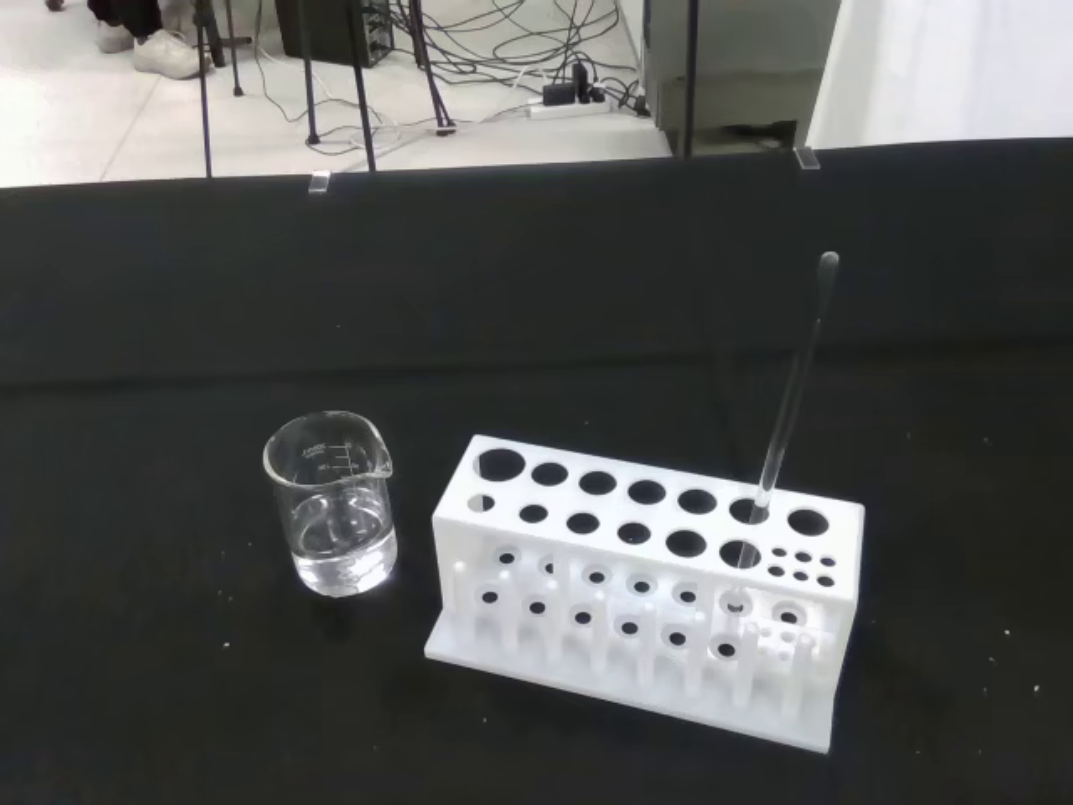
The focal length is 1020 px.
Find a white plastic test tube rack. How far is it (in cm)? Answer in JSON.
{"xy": [609, 579], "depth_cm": 55.1}
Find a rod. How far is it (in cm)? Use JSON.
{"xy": [829, 260], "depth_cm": 46.1}
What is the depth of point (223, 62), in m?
3.14
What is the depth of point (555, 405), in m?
0.77
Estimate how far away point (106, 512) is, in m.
0.69
